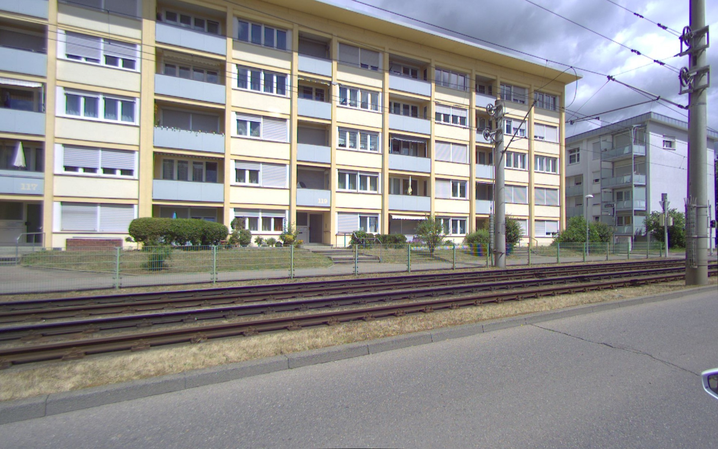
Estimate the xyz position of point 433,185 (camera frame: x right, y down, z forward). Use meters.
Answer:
(5.25, -2.95, 26.69)

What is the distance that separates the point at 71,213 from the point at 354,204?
14.8 meters

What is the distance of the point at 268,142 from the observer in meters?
21.6

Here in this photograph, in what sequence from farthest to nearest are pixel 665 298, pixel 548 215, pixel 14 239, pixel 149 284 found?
pixel 548 215 → pixel 14 239 → pixel 149 284 → pixel 665 298

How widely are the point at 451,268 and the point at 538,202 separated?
19.3 meters

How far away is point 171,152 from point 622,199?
43.7 m

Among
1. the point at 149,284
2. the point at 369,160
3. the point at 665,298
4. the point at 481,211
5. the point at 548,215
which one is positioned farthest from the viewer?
the point at 548,215

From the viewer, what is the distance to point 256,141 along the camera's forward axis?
837 inches

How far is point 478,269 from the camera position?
50.3ft

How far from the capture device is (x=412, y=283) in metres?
11.4

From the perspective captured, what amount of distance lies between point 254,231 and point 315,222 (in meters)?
4.20

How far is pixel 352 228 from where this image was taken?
826 inches

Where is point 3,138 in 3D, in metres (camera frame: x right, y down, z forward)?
(-16.81, -4.00, 17.29)

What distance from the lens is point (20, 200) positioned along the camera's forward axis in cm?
1751

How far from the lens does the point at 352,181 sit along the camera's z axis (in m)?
24.4

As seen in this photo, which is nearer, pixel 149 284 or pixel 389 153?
pixel 149 284

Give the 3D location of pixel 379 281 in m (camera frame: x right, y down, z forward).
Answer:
(0.52, 1.54, 10.95)

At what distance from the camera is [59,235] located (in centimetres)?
1734

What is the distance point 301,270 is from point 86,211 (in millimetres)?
12294

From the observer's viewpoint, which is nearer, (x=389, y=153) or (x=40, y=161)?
(x=40, y=161)

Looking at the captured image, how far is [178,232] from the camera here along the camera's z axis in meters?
17.4

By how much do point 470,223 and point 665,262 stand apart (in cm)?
1152

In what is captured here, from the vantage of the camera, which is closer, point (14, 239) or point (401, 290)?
point (401, 290)
